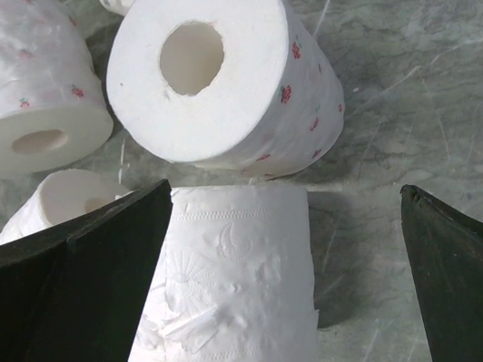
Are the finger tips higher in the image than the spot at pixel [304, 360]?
Yes

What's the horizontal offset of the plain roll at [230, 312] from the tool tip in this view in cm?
Left 2.7 cm

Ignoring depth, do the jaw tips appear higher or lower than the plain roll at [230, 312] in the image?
Higher

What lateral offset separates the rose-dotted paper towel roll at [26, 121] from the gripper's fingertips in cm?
Left 19.1 cm

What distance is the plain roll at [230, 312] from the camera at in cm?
About 19.1 cm

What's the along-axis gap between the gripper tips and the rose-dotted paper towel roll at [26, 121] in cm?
About 11.1 cm

